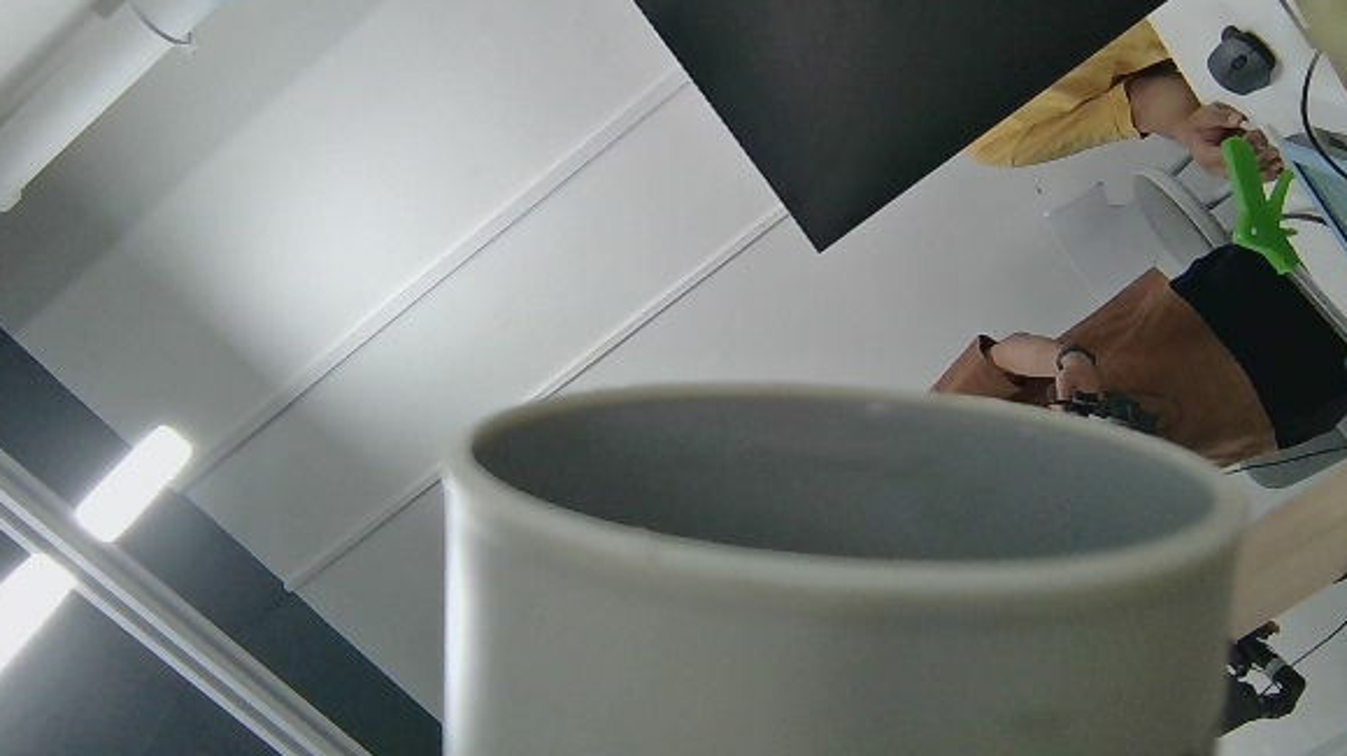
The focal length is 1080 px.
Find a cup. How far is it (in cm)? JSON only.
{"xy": [850, 640], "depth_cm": 8.7}
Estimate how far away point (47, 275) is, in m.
2.790
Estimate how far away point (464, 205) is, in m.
2.735
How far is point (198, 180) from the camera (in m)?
2.714
